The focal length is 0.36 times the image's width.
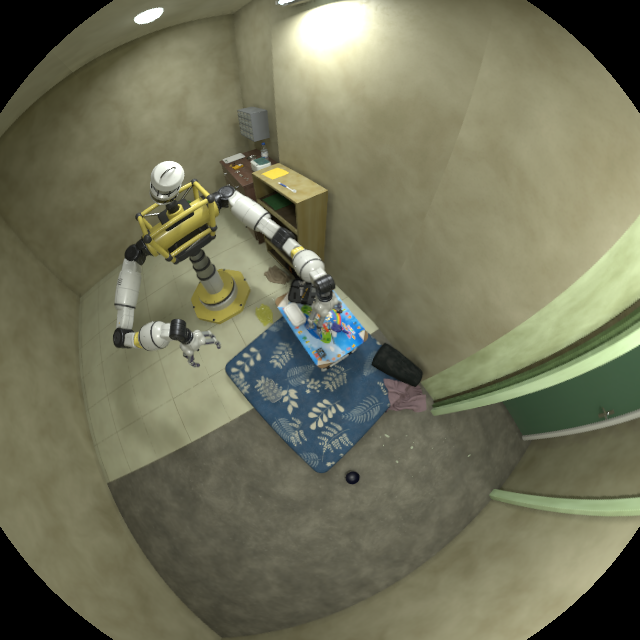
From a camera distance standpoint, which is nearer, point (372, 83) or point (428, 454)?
point (372, 83)

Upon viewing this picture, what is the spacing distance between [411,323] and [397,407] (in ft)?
2.140

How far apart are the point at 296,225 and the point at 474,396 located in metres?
1.618

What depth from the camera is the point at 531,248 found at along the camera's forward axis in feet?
1.768

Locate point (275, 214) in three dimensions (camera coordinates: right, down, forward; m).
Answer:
(-0.334, -0.793, 1.579)

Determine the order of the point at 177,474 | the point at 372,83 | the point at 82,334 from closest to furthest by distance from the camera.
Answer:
the point at 372,83
the point at 177,474
the point at 82,334

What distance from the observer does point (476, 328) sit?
3.174 ft

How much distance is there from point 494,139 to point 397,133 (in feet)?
1.417

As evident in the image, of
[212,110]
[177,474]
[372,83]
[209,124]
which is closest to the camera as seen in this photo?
[372,83]

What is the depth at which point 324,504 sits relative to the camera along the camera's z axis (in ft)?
4.200

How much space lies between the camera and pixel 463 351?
1.122 metres

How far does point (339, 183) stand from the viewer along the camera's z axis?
1.225m

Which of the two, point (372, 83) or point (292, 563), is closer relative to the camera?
point (372, 83)

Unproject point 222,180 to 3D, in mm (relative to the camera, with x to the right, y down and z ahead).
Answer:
(-1238, -1771, 2359)

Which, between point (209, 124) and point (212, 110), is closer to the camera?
point (212, 110)

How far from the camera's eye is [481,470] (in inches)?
52.54

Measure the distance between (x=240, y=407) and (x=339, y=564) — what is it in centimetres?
151.9

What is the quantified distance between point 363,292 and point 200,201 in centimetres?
135.5

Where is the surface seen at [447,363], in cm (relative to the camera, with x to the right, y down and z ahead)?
(81.8, 27.9, 129.9)

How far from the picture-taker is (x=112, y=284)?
207.8 cm

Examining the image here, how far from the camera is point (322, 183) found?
1.343 m

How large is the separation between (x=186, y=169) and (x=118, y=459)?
3123 mm

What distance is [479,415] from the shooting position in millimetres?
1563
